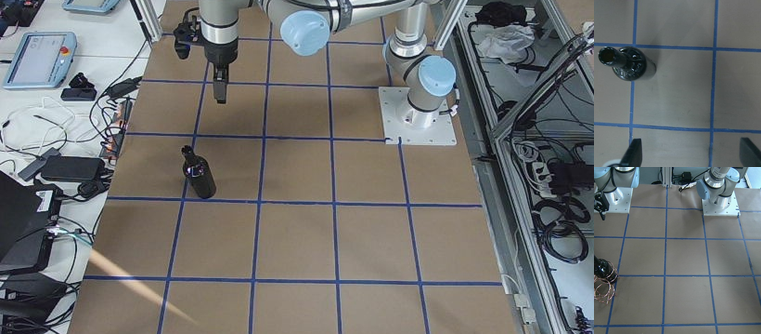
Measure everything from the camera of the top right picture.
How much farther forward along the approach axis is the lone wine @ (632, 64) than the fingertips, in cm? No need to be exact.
approx. 16 centimetres
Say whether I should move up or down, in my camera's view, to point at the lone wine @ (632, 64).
up
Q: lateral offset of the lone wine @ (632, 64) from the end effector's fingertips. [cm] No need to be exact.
left by 10 centimetres
